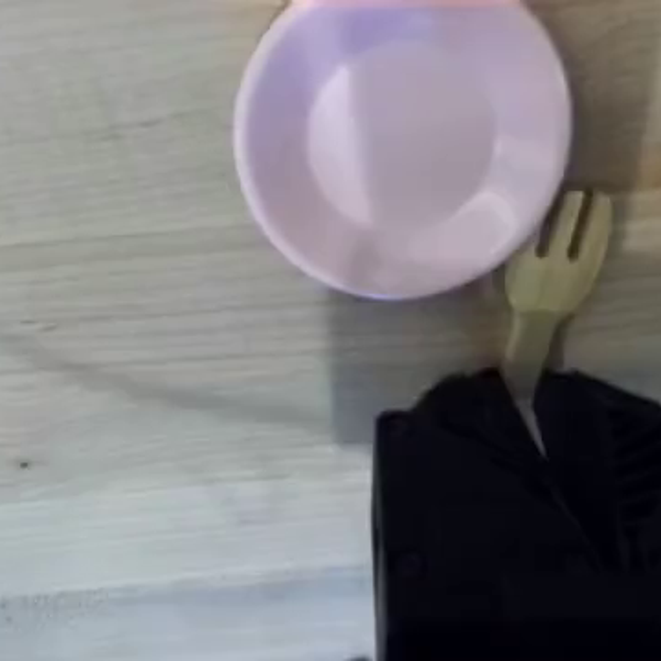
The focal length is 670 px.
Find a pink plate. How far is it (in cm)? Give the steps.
Pixel: (403, 149)
Edge pixels: (234, 150), (568, 150)
Apparent size = 568 - 234 = 334 px
Real size ≈ 7.9 cm
Depth = focal length · real size / apparent size = 670 · 7.9 / 334 = 15.8 cm
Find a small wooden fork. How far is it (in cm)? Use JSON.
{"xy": [557, 257], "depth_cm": 19.0}
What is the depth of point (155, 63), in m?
0.157
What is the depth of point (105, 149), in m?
0.167
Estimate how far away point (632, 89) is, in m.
0.164
